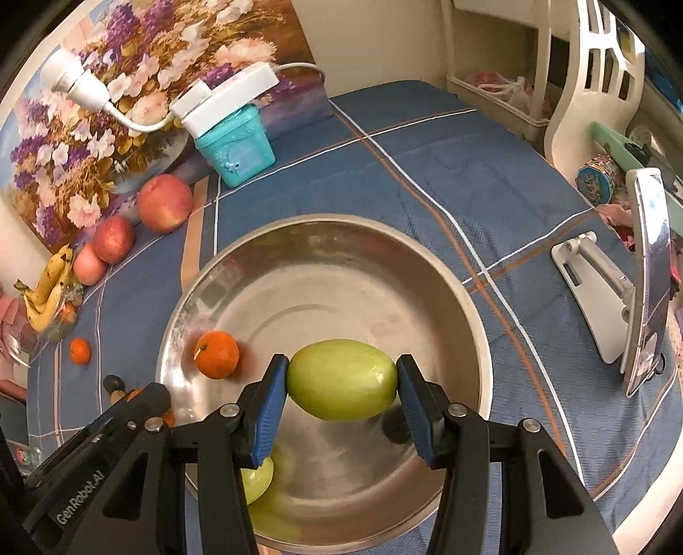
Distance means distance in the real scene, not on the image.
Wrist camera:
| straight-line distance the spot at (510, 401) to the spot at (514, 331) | 5cm. |
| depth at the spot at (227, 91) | 19cm. |
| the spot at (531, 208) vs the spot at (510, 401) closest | The spot at (510, 401). |
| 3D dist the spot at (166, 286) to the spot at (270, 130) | 25cm. |
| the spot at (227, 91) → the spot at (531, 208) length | 32cm. |
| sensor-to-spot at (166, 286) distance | 23cm. |
